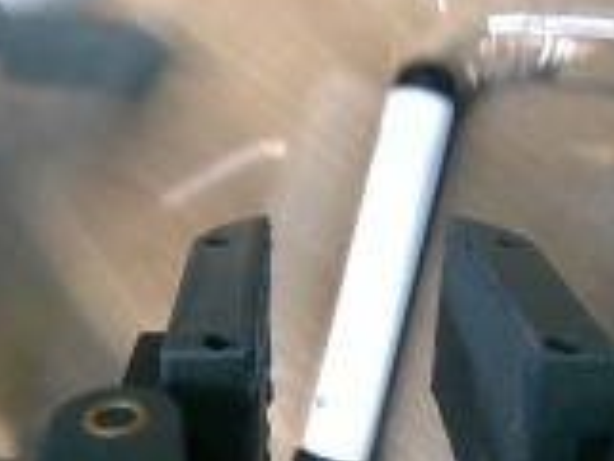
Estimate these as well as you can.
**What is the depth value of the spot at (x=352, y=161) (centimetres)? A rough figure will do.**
20

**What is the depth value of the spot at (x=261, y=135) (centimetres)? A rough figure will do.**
22

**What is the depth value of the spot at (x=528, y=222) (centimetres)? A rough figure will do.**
19

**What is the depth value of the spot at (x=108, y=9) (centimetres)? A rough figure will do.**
24

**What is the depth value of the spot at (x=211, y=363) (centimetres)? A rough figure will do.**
8

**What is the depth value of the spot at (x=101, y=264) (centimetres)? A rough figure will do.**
22

